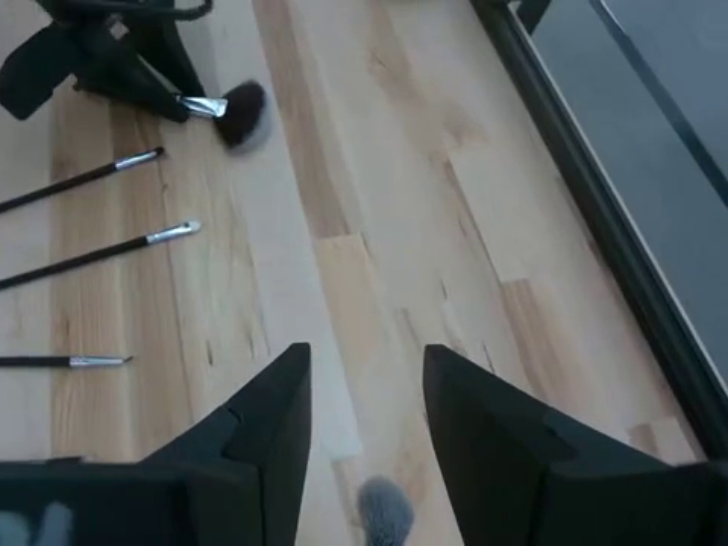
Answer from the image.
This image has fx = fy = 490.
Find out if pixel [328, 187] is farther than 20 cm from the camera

yes

